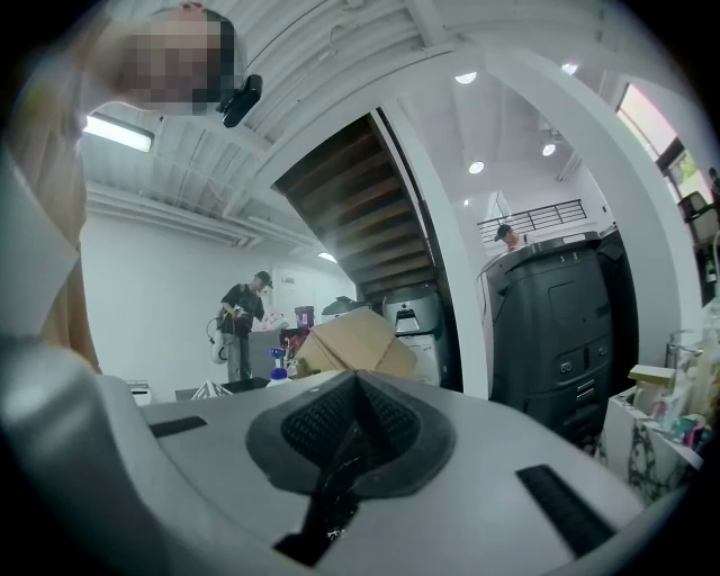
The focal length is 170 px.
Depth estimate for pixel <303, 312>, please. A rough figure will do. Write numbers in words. Four feet.
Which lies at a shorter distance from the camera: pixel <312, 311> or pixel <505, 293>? Pixel <505, 293>.
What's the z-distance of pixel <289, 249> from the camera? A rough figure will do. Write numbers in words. Eleven feet.
